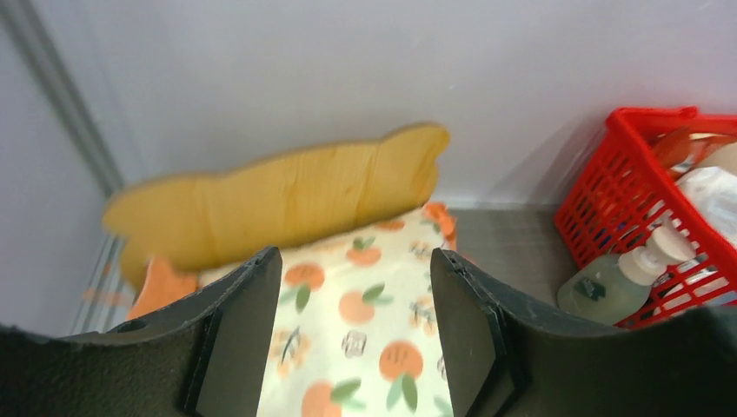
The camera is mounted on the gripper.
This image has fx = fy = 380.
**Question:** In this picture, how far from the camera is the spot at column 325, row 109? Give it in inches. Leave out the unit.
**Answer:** 20.9

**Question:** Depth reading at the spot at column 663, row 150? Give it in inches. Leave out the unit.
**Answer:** 20.7

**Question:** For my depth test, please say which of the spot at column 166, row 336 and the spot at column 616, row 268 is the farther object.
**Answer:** spot at column 616, row 268

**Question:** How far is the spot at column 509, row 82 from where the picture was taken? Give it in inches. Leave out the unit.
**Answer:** 20.5

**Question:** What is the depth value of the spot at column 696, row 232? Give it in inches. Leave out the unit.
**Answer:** 16.8

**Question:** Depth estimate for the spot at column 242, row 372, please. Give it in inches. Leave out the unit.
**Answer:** 4.0

